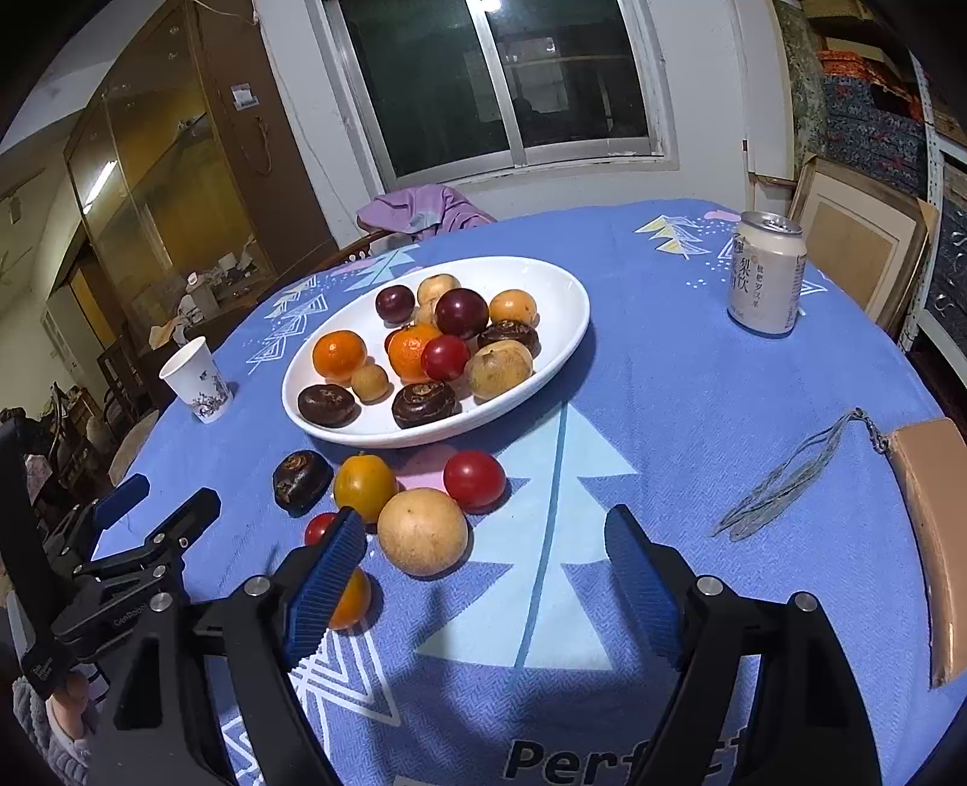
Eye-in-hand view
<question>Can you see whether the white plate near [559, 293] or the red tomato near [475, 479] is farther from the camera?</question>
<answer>the white plate</answer>
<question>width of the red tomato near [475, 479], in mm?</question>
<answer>32 mm</answer>
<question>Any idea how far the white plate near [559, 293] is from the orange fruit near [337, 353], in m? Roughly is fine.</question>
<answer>0.19 m</answer>
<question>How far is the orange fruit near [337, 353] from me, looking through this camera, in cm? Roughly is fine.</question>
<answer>28 cm</answer>
